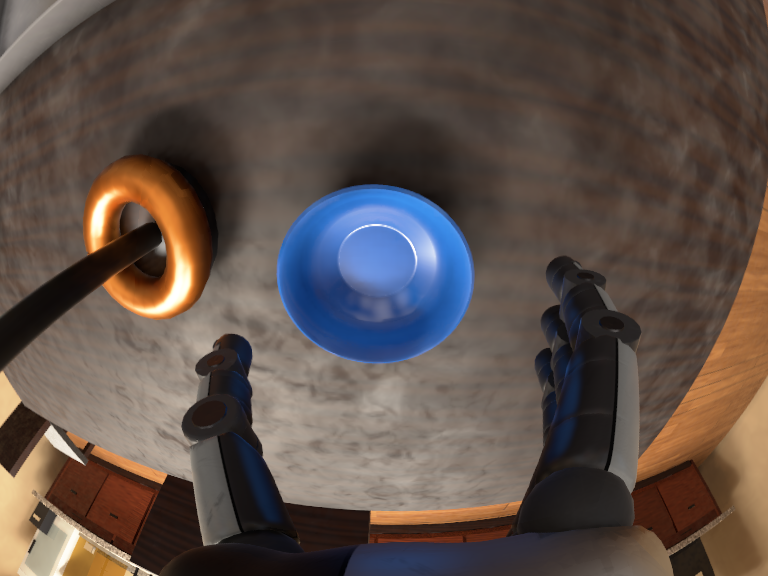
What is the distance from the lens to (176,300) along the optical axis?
177mm

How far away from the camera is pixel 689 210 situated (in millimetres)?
177

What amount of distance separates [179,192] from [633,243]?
0.319 m

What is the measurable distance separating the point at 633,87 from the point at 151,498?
357.6 centimetres

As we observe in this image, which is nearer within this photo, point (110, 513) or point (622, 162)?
point (622, 162)

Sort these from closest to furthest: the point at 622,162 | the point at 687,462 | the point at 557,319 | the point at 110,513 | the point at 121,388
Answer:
the point at 557,319
the point at 622,162
the point at 121,388
the point at 110,513
the point at 687,462

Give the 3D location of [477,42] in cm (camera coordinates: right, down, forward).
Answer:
(5.5, -14.4, 14.2)

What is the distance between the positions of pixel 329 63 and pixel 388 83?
0.037 m

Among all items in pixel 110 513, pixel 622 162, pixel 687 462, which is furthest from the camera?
pixel 687 462

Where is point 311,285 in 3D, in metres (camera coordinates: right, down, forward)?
(-0.046, -0.002, 0.198)

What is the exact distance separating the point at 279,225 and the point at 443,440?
0.844ft

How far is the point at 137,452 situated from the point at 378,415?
455mm

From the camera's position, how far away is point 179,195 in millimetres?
152

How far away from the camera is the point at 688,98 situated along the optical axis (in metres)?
0.134

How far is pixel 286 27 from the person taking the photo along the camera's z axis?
0.138m

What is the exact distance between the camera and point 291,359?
250mm

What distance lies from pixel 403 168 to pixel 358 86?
2.25 inches

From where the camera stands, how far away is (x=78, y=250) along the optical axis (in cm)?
20.6

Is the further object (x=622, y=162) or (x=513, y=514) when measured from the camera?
(x=513, y=514)

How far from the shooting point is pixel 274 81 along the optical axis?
155 millimetres

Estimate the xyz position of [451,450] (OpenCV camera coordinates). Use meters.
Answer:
(0.073, 0.176, 0.307)

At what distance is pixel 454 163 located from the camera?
0.178 metres

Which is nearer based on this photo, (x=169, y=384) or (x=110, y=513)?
(x=169, y=384)
